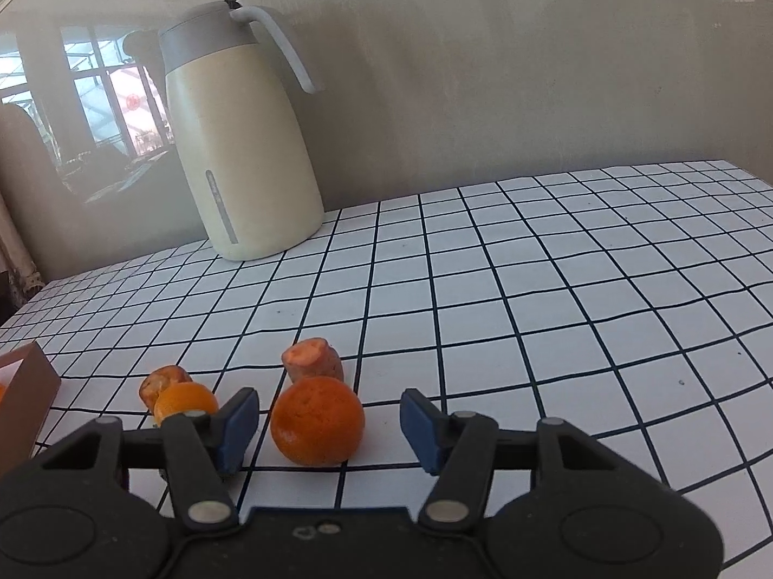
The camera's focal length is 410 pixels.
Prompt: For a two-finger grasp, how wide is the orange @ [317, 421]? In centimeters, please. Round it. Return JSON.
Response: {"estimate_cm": 4}

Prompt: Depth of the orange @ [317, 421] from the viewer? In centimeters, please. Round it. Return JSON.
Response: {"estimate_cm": 16}

